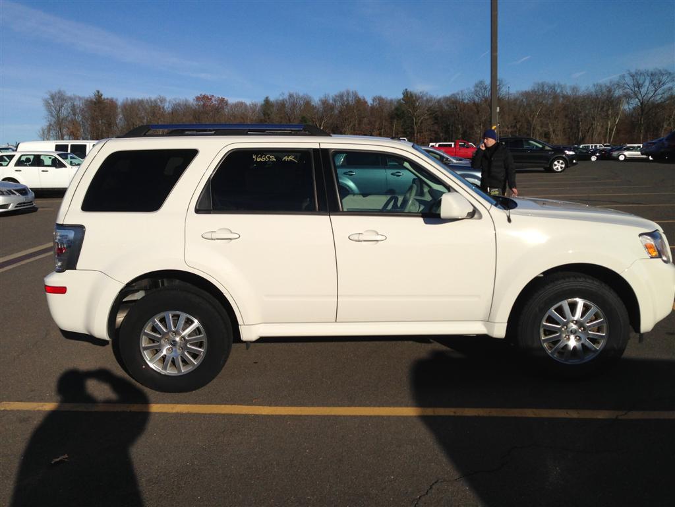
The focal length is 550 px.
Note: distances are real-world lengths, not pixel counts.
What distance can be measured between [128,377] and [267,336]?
1.30 metres

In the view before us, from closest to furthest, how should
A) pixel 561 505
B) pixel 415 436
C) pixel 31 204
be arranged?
pixel 561 505 < pixel 415 436 < pixel 31 204

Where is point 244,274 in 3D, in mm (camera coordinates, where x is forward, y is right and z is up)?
(4051, -690, -158)

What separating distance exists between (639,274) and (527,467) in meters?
1.81

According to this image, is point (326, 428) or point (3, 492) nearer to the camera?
point (3, 492)

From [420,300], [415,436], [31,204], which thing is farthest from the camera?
[31,204]

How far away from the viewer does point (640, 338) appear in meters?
4.30

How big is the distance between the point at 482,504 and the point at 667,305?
2382 millimetres

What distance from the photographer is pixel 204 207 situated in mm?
4109

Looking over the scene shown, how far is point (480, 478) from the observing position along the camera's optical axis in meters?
3.04

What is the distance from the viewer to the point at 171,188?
13.6 feet

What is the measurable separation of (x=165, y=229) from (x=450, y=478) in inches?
101

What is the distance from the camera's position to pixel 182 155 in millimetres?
4199

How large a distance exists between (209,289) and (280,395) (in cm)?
98

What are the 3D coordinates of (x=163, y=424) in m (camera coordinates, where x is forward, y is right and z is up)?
(3.72, -1.18, -1.16)

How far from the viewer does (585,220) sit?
4.11 meters

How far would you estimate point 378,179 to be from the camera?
4391mm

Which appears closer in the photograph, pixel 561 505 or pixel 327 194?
pixel 561 505

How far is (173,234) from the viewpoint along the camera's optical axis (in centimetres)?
403

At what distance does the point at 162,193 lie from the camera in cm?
414

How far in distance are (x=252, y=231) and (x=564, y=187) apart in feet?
60.0

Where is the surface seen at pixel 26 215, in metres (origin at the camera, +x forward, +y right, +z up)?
(16.06, -9.13, 1.11)

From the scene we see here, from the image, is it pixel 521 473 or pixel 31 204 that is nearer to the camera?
pixel 521 473
